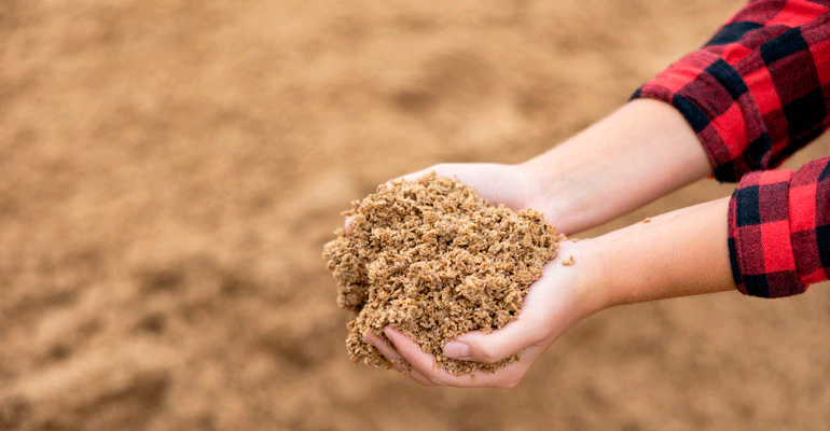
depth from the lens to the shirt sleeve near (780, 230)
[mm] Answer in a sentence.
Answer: From where the picture was taken, the shirt sleeve near (780, 230) is about 498 mm away.
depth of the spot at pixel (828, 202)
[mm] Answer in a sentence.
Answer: From where the picture was taken, the spot at pixel (828, 202) is about 479 mm away.
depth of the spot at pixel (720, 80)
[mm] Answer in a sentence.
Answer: From where the picture was taken, the spot at pixel (720, 80) is about 618 mm away.
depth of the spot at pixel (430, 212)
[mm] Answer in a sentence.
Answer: From where the picture was taken, the spot at pixel (430, 212) is about 586 mm away.
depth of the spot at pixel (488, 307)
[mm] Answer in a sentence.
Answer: From where the picture was taken, the spot at pixel (488, 307) is about 552 mm away.
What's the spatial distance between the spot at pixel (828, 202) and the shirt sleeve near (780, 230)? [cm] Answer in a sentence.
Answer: A string stretched from the spot at pixel (828, 202) to the shirt sleeve near (780, 230) would measure 3.8 cm.
